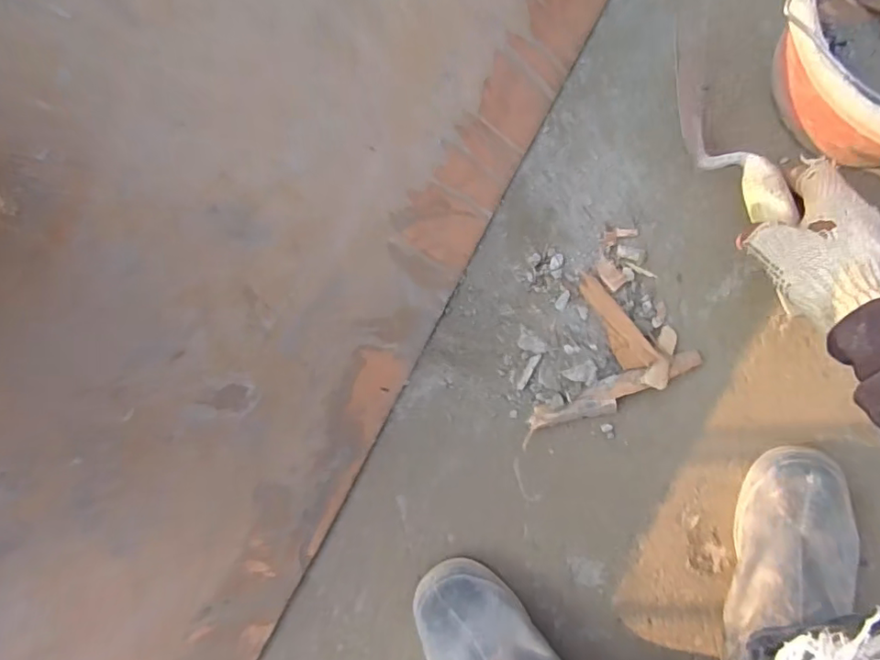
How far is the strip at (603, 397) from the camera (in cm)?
50.7
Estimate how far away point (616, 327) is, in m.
0.492
